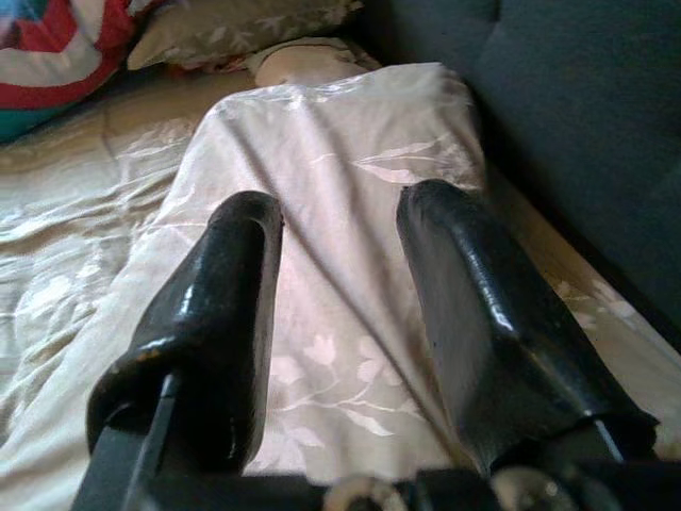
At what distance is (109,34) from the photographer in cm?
70.4

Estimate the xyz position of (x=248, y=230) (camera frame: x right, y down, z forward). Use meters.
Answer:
(-0.016, -0.004, 0.074)

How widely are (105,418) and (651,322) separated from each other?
1.538 ft

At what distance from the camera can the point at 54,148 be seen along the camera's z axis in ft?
2.484

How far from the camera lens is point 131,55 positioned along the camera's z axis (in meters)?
0.723

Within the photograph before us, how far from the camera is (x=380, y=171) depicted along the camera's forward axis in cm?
40.5

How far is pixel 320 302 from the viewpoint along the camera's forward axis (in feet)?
1.046

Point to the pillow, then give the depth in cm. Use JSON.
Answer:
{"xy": [341, 203], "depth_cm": 38.1}

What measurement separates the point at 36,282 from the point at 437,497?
666 millimetres

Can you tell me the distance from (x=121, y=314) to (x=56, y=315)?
223mm

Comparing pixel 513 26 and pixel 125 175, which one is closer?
pixel 513 26

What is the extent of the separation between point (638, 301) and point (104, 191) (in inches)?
28.27

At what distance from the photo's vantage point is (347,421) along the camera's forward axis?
255 millimetres

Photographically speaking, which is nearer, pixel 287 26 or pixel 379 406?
pixel 379 406

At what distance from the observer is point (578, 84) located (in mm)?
374

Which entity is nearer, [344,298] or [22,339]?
[344,298]

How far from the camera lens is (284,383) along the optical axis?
28.4cm

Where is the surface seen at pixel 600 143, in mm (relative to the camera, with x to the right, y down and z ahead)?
(227, -96, 374)
